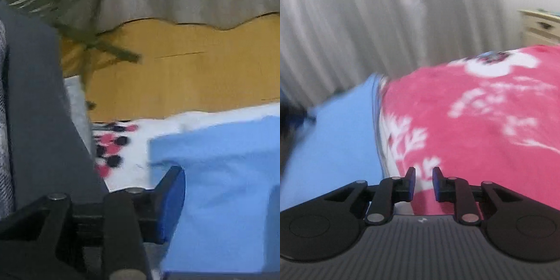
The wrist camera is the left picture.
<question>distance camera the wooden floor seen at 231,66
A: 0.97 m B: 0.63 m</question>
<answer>A</answer>
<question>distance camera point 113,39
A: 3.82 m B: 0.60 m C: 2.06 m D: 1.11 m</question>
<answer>D</answer>
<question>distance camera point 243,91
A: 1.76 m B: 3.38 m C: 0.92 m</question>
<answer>C</answer>
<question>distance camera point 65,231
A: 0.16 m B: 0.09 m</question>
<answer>B</answer>
